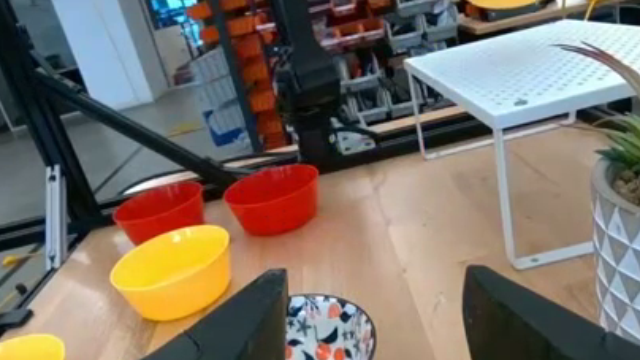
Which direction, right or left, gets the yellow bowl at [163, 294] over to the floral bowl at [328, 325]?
Right.
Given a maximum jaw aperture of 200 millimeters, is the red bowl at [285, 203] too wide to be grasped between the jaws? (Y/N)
N.
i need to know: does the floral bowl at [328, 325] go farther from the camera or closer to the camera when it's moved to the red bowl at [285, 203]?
Farther.
